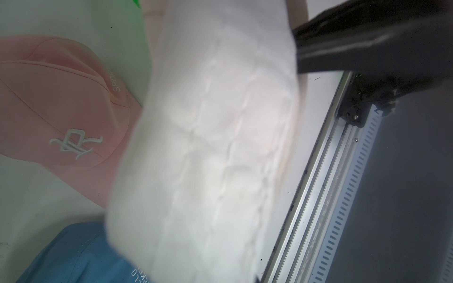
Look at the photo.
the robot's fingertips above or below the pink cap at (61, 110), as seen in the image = Below.
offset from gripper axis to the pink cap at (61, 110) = Left by 19 cm / up by 3 cm.
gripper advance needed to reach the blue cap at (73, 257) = 5 cm.
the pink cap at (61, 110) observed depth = 19 cm.
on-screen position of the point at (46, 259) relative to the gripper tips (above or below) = Below.
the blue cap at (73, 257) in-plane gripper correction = Left by 19 cm / down by 12 cm.
